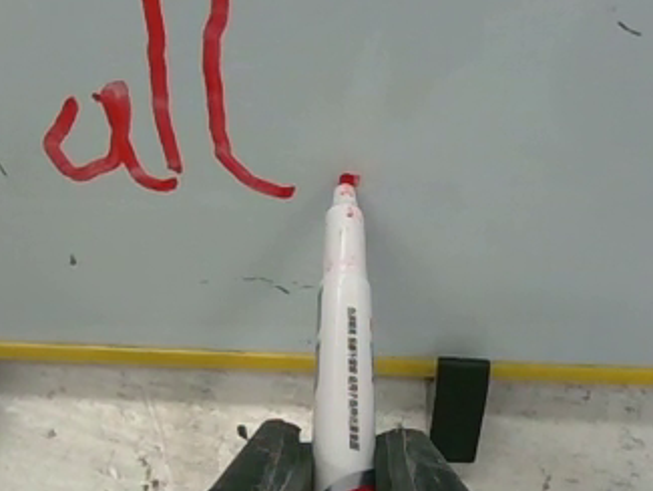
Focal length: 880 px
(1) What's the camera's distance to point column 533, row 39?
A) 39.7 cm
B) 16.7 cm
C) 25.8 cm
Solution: B
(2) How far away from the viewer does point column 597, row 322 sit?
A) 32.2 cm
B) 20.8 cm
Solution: B
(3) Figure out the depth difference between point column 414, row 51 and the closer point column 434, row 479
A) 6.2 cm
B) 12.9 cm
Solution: A
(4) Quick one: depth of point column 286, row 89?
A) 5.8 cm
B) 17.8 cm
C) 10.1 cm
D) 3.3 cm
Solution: B
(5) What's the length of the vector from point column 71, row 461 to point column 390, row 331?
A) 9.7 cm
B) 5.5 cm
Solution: A
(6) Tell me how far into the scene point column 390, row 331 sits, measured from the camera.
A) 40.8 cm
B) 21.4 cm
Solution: B
